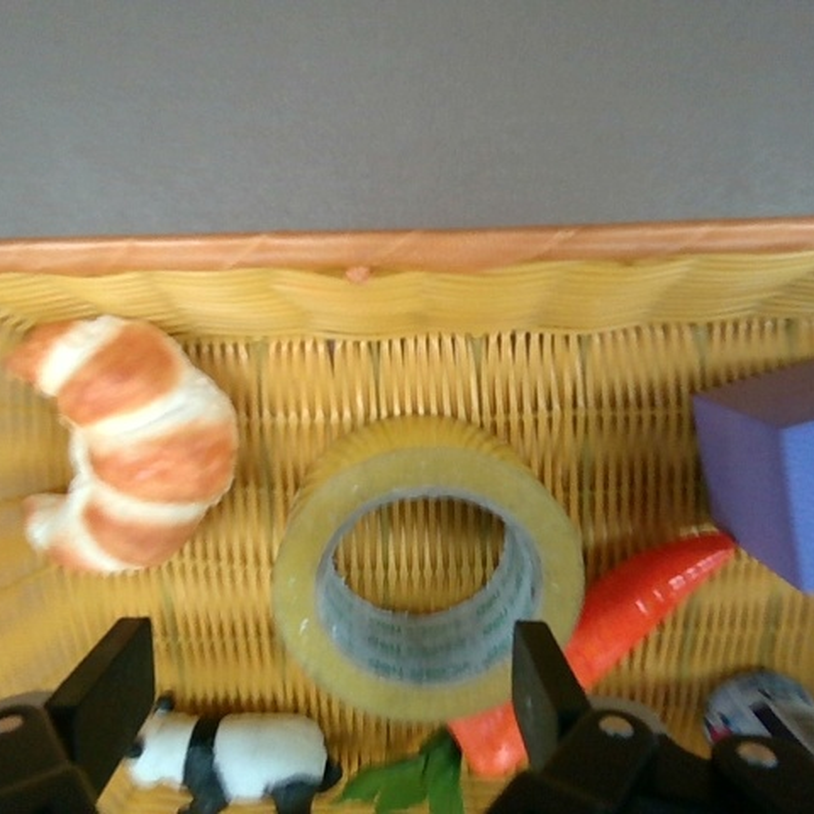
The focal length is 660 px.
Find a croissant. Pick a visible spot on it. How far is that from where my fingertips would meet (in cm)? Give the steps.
Where the fingertips would meet: pixel (332, 662), depth: about 16.4 cm
Croissant: pixel (155, 440), depth: about 22.2 cm
Forward = object depth - fingertip depth = 22.2 - 16.4 = 5.8 cm
Right of the fingertips: about -6.4 cm
Down from the fingertips: about -5.4 cm
Straight-line distance = sqrt(forward^2 + right^2 + down^2) = sqrt(5.8^2 + (-6.4)^2 + (-5.4)^2) = 10.2 cm
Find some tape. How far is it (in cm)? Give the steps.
Pixel: (395, 665)
Edges: (312, 676), (526, 468)
Span in the image = sqrt((526 - 312)^2 + (676 - 468)^2) = 298 px
True span: about 11.0 cm
Distance from the camera = focal length * true span / span in the image = 660 * 11.0 / 298 = 24.4 cm
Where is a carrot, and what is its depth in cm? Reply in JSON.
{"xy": [641, 592], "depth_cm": 25.3}
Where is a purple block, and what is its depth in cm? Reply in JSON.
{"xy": [802, 441], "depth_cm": 20.9}
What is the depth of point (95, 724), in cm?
12.2
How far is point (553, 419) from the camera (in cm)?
26.8
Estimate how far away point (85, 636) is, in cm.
28.2
